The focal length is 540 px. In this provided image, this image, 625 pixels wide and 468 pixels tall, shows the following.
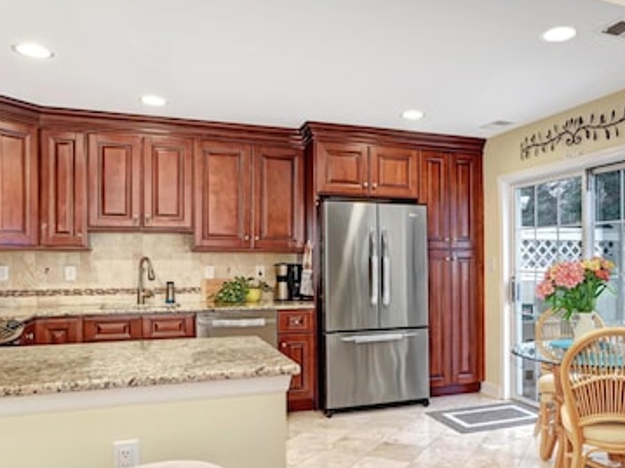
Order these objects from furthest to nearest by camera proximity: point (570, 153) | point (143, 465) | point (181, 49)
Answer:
point (570, 153)
point (181, 49)
point (143, 465)

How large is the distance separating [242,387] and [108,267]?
3.24m

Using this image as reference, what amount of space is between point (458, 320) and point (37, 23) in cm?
378

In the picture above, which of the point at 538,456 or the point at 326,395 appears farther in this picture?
the point at 326,395

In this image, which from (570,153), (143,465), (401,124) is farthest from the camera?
(401,124)

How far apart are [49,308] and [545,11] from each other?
12.7 feet

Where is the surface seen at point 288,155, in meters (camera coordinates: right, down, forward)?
(-0.18, -0.67, 4.83)

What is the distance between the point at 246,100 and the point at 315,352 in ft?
6.76

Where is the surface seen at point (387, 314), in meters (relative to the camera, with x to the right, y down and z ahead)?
(0.65, 0.68, 4.51)

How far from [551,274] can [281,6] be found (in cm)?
185

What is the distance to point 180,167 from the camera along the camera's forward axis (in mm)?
4640

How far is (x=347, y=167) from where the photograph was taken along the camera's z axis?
4678 mm

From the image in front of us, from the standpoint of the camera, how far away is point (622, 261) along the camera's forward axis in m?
3.49

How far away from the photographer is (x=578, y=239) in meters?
3.89

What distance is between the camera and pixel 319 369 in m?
4.54

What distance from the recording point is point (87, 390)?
171 centimetres

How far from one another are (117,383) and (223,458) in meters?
0.44

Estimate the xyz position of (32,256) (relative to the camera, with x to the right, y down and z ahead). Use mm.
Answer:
(-2169, 193, 4679)

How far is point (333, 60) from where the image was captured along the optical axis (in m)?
3.11

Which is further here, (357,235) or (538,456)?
(357,235)

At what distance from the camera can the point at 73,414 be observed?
1.76m

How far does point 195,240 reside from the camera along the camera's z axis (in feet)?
15.3
